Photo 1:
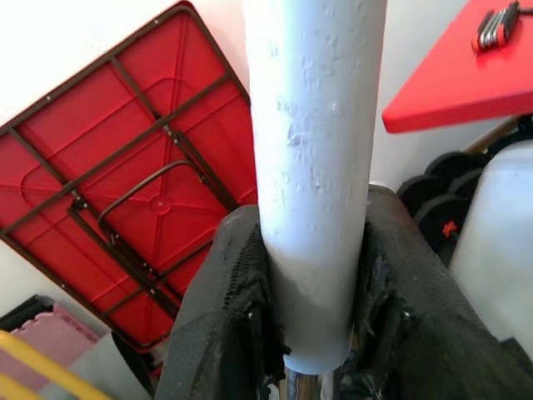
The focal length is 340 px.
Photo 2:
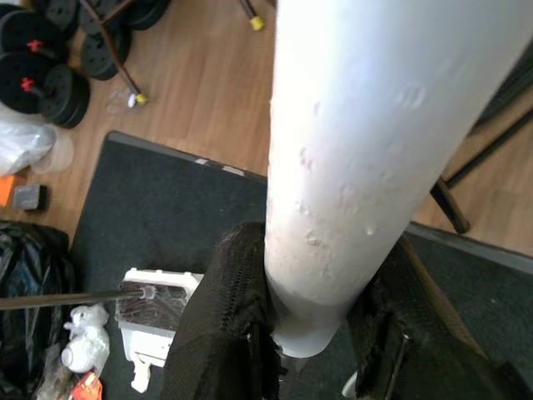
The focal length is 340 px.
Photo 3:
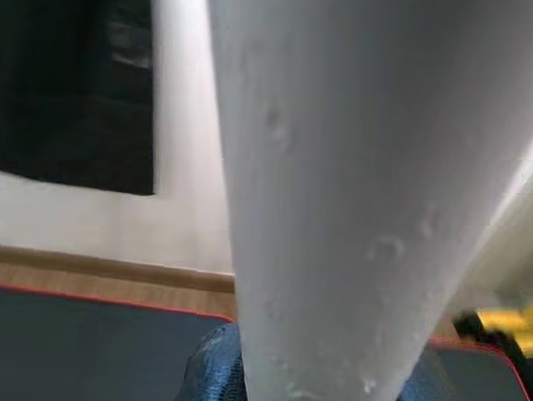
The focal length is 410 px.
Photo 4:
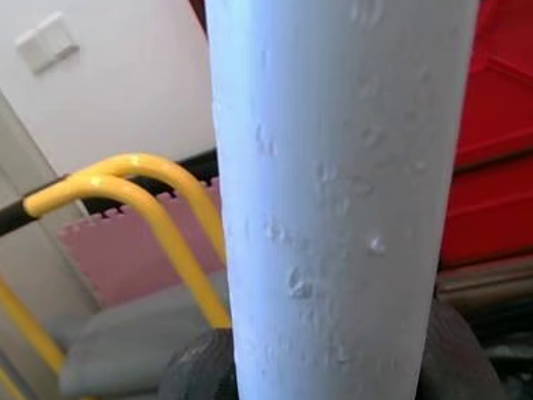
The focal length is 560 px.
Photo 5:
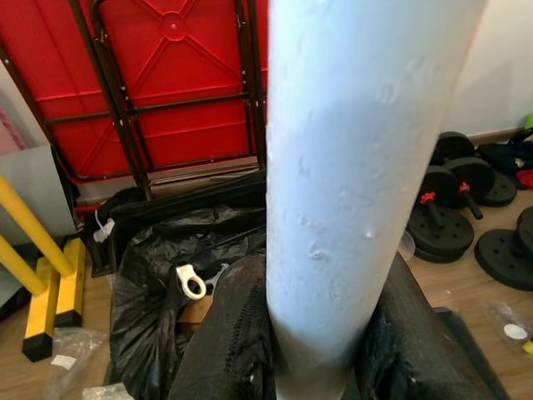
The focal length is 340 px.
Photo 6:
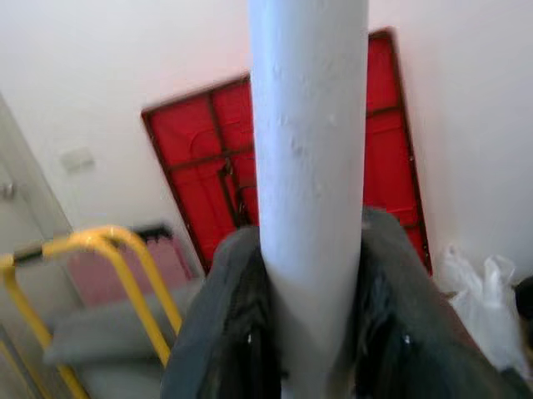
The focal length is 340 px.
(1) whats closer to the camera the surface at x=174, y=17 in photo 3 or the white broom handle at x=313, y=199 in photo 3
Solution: The white broom handle at x=313, y=199 in photo 3
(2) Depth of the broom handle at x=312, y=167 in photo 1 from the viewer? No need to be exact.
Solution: 6 centimetres
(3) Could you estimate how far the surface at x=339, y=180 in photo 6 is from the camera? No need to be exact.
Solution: 6 centimetres
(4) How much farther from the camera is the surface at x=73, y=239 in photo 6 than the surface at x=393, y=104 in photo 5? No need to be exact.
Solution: 93 centimetres
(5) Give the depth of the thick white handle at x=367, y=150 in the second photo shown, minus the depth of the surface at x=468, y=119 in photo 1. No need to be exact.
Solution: -31 centimetres
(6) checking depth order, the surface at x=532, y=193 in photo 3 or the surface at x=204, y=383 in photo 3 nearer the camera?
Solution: The surface at x=204, y=383 in photo 3
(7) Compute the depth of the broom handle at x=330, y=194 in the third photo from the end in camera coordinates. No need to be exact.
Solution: 6 centimetres
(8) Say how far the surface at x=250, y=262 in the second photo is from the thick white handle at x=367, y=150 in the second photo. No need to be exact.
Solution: 3 centimetres
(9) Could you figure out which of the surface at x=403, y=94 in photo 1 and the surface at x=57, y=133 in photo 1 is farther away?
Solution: The surface at x=57, y=133 in photo 1
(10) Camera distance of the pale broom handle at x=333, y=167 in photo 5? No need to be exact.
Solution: 7 centimetres
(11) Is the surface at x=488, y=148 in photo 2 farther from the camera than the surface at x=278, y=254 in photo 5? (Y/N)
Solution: Y
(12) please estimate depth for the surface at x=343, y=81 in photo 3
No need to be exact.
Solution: 4 centimetres
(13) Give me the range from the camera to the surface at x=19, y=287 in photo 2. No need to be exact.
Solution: 89 centimetres
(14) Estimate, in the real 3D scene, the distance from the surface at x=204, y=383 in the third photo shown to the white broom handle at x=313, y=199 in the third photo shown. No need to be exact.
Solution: 4 centimetres
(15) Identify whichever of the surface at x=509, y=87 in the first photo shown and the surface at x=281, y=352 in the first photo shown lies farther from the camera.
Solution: The surface at x=509, y=87 in the first photo shown
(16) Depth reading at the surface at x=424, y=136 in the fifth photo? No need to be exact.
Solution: 6 centimetres
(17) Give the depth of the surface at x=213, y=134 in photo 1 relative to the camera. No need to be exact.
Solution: 98 centimetres
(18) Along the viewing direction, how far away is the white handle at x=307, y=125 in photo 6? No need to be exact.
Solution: 6 centimetres
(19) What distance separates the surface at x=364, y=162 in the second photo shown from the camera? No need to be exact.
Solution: 7 centimetres
